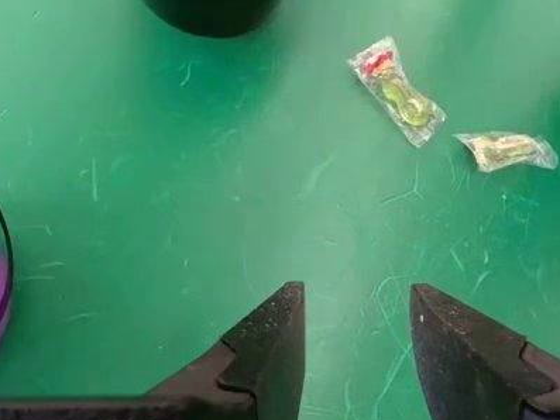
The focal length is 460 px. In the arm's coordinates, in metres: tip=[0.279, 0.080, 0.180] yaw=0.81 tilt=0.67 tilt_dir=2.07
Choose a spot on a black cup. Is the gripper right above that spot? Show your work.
Black cup: at (216, 0)
Going straight down, the gripper lands at: (266, 335)
Error right in the image ≈ -0.043 m
Error up in the image ≈ 0.194 m
Image right, in the arm's axes = (cos(yaw), sin(yaw)) = (cos(0.81), sin(0.81)) = (0.689, 0.724)
Image up, in the arm's axes = (-sin(yaw), cos(yaw)) = (-0.724, 0.689)
Move = error right × image right + error up × image up = -0.043 × (0.689, 0.724) + 0.194 × (-0.724, 0.689) = (-0.170, 0.103) m
New position = tip + move = (0.279, 0.080) + (-0.170, 0.103) = (0.109, 0.183) m
Distance to move = √((-0.170)² + 0.103²) = 0.199 m
Lined up (within 0.02 m)? 0.199 ≥ 0.02, so no
